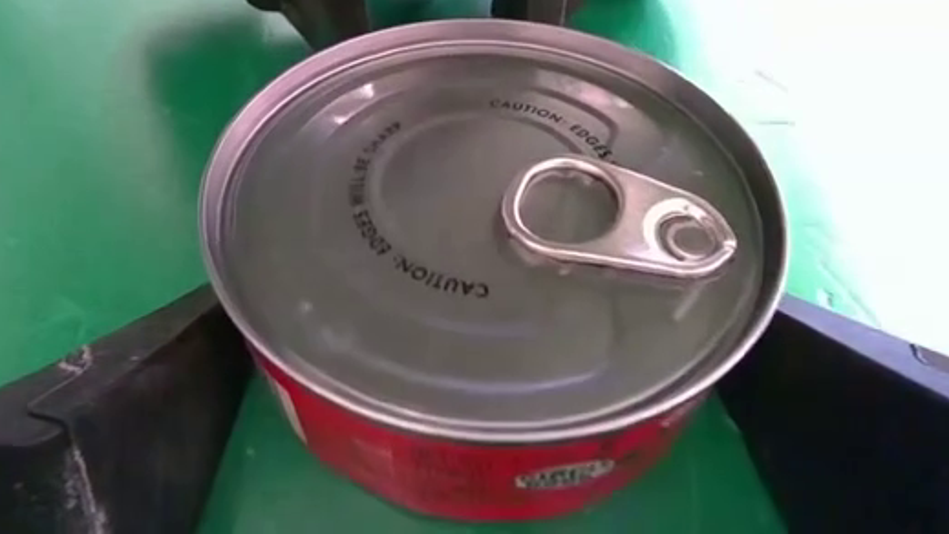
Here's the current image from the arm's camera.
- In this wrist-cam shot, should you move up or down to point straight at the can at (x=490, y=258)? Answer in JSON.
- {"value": "up"}
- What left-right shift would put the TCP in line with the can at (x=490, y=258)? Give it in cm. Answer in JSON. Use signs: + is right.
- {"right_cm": -0.2}
